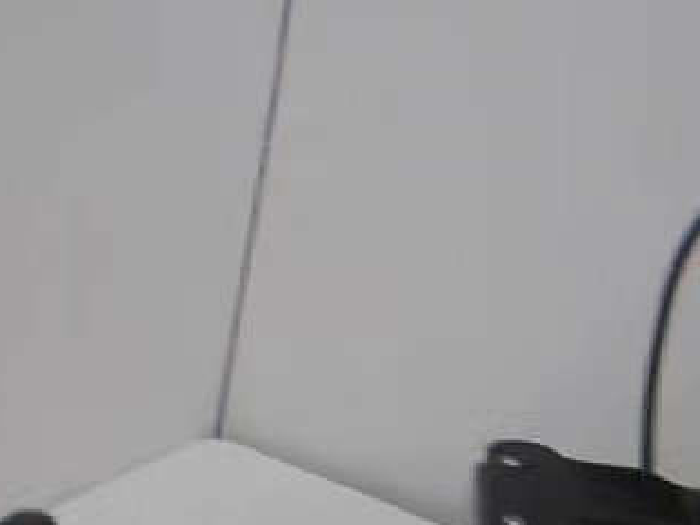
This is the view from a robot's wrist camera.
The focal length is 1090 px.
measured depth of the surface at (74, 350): 28 in
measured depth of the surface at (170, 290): 31 in
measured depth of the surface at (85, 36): 25 in
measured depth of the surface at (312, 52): 31 in
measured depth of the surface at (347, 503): 30 in
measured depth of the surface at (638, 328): 29 in
